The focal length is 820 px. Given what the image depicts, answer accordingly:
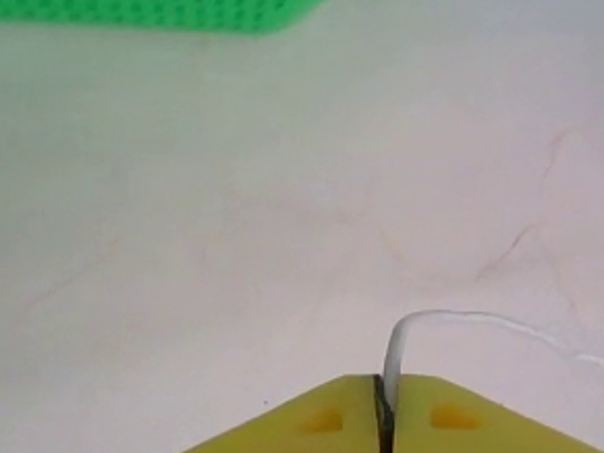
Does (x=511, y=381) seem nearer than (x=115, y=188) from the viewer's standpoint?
No

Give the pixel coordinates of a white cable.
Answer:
(565, 345)

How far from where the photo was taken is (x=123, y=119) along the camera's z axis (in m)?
0.294

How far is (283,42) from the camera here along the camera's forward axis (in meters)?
0.330

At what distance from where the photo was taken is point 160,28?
0.298 meters

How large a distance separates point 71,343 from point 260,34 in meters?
0.134

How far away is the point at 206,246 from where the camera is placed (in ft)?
0.952

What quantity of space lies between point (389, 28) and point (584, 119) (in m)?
0.106

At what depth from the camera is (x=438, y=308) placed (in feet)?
1.034

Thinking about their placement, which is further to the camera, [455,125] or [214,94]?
[455,125]

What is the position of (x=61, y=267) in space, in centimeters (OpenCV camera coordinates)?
(-7.6, 1.2, 27.0)

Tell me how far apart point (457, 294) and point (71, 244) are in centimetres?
14.4

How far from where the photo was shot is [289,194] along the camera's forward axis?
0.308 meters

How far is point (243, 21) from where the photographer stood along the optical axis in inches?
11.62

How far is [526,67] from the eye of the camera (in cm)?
37.5

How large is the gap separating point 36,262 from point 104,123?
54 mm

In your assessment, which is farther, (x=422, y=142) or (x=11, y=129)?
(x=422, y=142)

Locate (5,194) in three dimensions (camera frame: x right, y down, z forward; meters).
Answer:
(-0.095, -0.011, 0.271)
